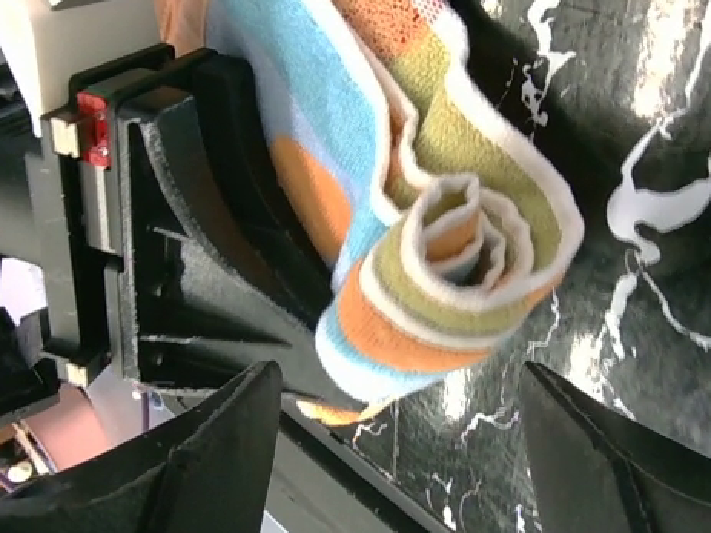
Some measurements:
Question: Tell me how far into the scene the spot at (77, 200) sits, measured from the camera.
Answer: 17.7cm

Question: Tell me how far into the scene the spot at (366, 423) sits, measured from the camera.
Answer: 28.0cm

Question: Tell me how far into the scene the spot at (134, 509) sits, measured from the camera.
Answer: 7.0cm

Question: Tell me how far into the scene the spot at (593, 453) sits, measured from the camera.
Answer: 8.6cm

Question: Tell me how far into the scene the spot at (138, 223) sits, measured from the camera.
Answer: 17.7cm

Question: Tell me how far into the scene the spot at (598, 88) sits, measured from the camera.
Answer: 12.9cm

